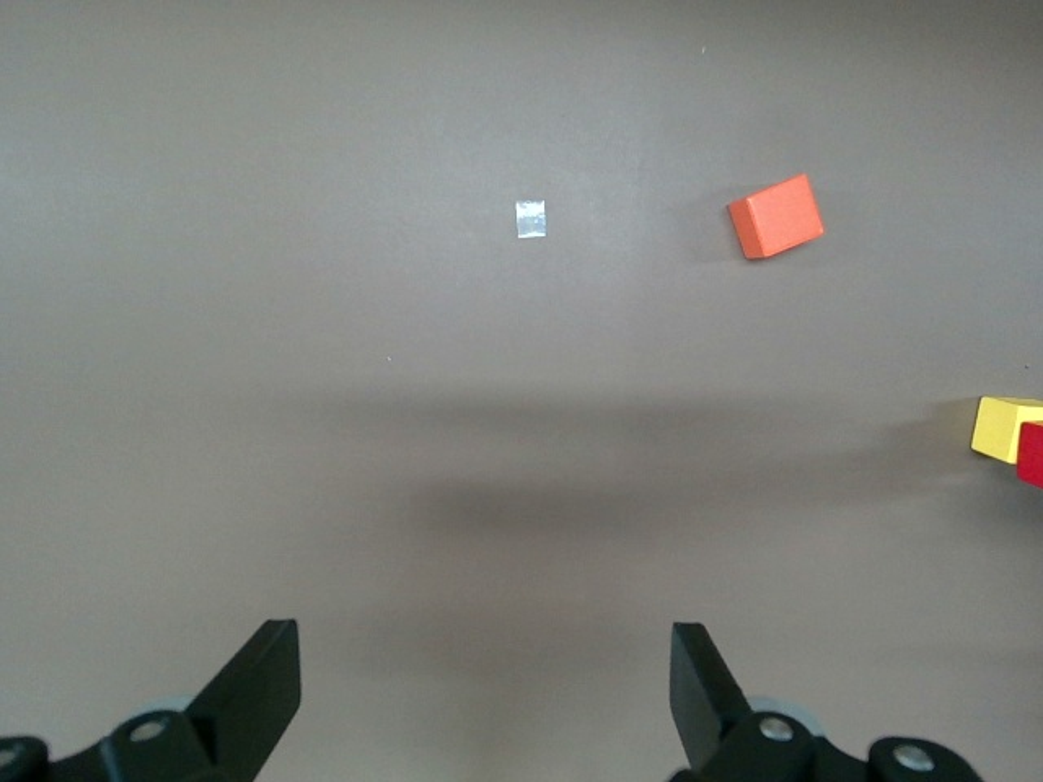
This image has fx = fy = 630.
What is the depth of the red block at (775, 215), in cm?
49.2
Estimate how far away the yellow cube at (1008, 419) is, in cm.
52.8
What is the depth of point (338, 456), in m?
0.565
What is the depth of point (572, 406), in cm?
55.5
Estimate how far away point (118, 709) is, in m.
0.615
